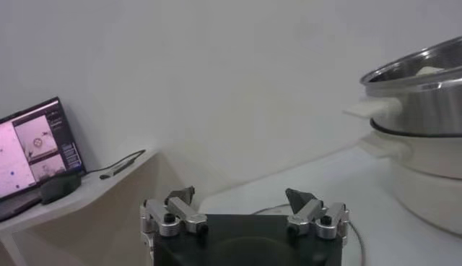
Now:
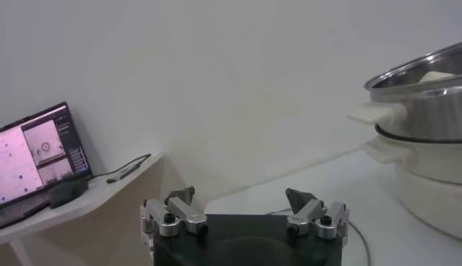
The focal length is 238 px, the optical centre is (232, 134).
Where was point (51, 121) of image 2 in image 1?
[43, 117]
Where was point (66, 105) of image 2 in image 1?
[58, 101]
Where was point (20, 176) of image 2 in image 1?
[12, 173]
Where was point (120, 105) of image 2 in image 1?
[114, 100]
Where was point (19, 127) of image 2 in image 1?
[10, 122]
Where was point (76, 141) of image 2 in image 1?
[68, 137]
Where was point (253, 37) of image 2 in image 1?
[249, 32]
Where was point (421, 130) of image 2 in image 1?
[416, 124]
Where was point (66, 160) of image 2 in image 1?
[58, 156]
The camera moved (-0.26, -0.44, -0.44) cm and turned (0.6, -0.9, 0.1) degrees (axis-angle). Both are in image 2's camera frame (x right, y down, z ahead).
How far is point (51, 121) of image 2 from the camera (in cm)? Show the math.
Same point in image 1: (43, 117)
Lens distortion: small
Without the rotation = (43, 117) rotated by (-0.6, 0.9, -0.1) degrees = (49, 120)
Shift in x = 49 - 51 = -2 px, too small to triangulate
Depth by eye ≈ 76.4 cm
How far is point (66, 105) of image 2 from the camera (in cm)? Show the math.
Same point in image 1: (58, 101)
Lens distortion: small
Without the rotation = (58, 101) rotated by (-0.6, 0.9, -0.1) degrees = (64, 104)
Shift in x = 64 - 66 = -2 px, too small to triangulate
Depth by eye ≈ 75.6 cm
